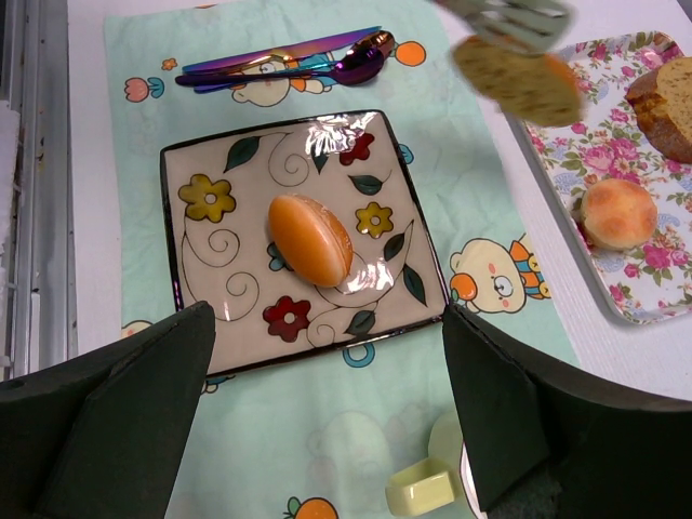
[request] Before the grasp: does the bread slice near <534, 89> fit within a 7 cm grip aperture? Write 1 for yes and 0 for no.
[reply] 1
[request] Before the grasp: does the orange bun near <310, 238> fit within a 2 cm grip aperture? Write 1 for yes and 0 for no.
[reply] 0
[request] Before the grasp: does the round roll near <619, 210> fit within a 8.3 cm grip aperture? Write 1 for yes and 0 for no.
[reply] 1
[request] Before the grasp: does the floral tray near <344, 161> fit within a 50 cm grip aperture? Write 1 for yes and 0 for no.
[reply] 1
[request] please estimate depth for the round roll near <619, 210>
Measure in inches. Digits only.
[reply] 14.1
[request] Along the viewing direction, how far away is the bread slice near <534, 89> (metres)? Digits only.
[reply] 0.303
